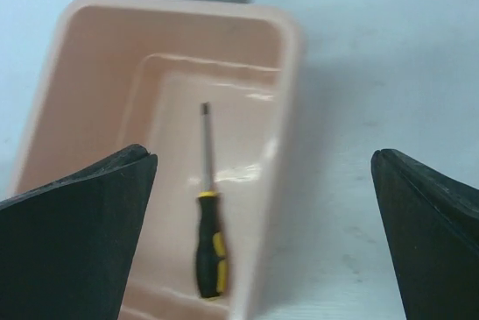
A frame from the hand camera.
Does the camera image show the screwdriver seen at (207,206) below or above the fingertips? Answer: below
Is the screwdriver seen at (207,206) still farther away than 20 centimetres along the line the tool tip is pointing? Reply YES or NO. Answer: NO
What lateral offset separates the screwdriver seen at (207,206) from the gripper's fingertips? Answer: left 6.0 centimetres
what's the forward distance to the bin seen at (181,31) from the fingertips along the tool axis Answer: 18.7 centimetres
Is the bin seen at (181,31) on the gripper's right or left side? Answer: left
